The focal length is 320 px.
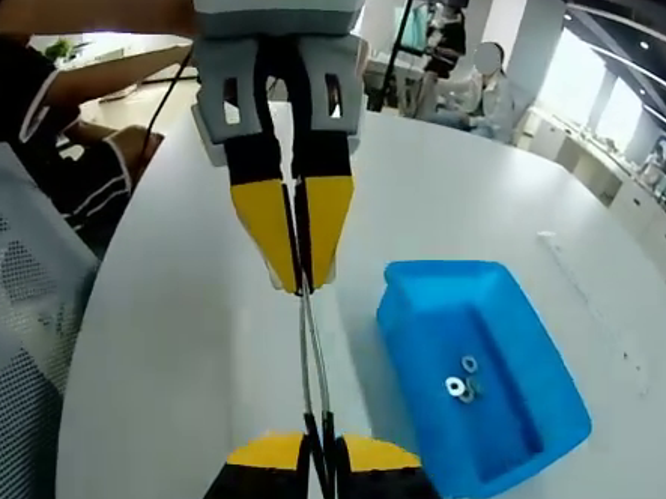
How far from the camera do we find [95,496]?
104 mm

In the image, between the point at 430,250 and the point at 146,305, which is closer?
the point at 146,305

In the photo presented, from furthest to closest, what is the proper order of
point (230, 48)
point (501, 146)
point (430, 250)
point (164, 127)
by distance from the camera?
point (164, 127), point (501, 146), point (430, 250), point (230, 48)

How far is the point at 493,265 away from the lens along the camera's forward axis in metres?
0.254

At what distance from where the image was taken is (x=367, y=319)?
249mm

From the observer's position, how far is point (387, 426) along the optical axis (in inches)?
7.20

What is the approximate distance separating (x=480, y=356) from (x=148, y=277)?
290mm

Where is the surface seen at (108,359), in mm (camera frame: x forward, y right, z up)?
(176, -160, -73)

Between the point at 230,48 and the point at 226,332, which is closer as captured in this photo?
the point at 230,48

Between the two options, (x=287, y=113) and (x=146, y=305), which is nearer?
(x=146, y=305)

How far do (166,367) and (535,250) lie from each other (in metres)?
0.466

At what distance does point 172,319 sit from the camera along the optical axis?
0.214 metres

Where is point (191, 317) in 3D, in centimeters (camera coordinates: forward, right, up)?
(21.9, -10.7, -4.9)

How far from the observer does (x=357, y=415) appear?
186 mm

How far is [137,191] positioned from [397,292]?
0.320 metres

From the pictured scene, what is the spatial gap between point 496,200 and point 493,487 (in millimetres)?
467

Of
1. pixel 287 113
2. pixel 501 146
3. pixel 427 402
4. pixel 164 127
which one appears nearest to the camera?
pixel 427 402

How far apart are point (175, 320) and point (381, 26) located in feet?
13.409

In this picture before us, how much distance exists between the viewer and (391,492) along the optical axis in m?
0.062

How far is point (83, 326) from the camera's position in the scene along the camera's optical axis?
188 mm

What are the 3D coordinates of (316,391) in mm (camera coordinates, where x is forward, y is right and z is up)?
(195, -11, -93)

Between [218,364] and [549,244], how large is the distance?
482 millimetres

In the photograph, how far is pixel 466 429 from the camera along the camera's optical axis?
0.185 metres
